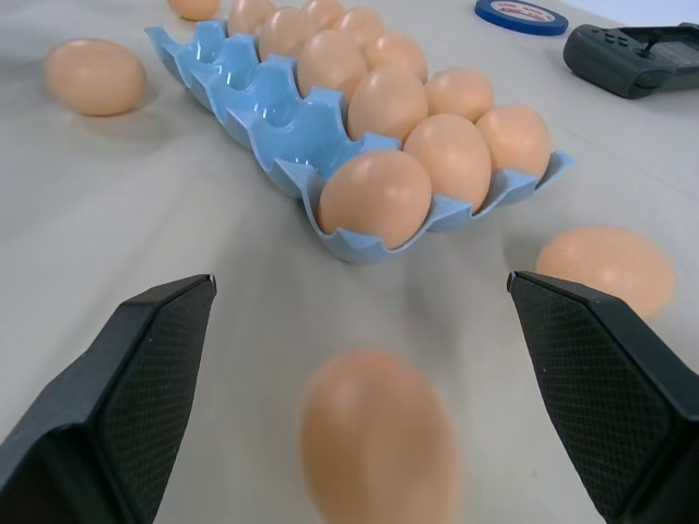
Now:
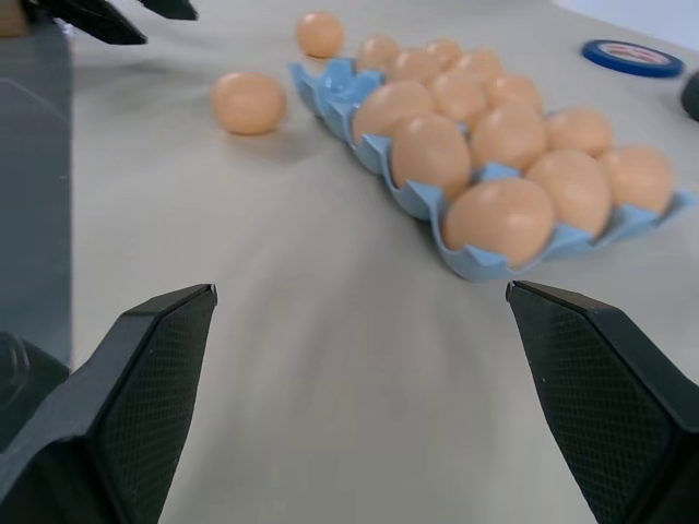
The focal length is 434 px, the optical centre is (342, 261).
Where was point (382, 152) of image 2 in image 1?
[249, 128]
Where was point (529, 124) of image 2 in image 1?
[407, 89]
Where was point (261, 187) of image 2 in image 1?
[120, 175]
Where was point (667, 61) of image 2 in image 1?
[553, 19]
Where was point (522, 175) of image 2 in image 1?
[401, 145]
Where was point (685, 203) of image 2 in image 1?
[563, 163]
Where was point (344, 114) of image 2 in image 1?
[207, 85]
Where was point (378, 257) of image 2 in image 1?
[255, 246]
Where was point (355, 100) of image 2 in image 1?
[226, 69]
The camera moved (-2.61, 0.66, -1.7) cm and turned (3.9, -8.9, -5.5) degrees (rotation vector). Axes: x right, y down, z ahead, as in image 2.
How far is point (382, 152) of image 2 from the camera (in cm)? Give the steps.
Same point in image 1: (249, 128)
Lens distortion: small
Corrected for the turn = (249, 128) rotated by (-3.9, 8.9, 5.5) degrees = (330, 157)
Parallax in x = 330 - 382 = -52 px
Pixels from centre = 330 - 342 = -12 px
Depth = (focal length * move right - pixels from centre * move ahead) / parallax = (434 * (-2.61) - (-12) * (-1.7)) / (-52) = (-1132.74 - 20.4) / (-52) = -1153.14 / (-52) = 22.2 cm
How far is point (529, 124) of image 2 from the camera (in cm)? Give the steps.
Same point in image 1: (407, 89)
Lens distortion: small
Corrected for the turn = (407, 89) rotated by (-3.9, 8.9, 5.5) degrees = (491, 127)
Parallax in x = 491 - 529 = -38 px
Pixels from centre = 491 - 342 = 149 px
Depth = (focal length * move right - pixels from centre * move ahead) / parallax = (434 * (-2.61) - 149 * (-1.7)) / (-38) = (-1132.74 - (-253.3)) / (-38) = -879.44 / (-38) = 23.1 cm
